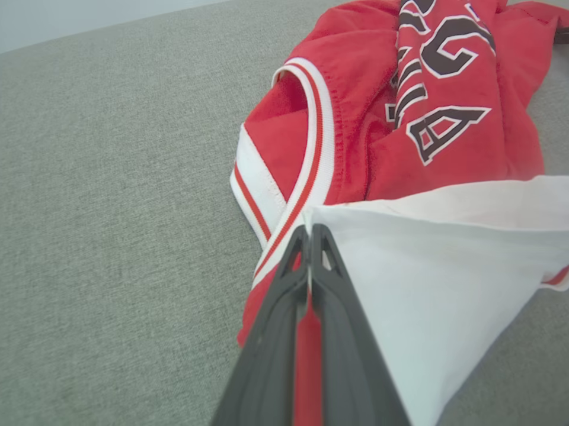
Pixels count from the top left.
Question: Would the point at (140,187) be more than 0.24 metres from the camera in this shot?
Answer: No.

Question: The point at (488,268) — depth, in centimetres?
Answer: 10.8 centimetres.

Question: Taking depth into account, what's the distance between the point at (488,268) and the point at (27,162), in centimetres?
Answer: 28.1 centimetres.

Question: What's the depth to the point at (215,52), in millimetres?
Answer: 258 millimetres.

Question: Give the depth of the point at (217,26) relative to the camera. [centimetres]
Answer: 29.3 centimetres.

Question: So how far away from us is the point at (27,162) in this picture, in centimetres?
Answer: 20.2 centimetres.

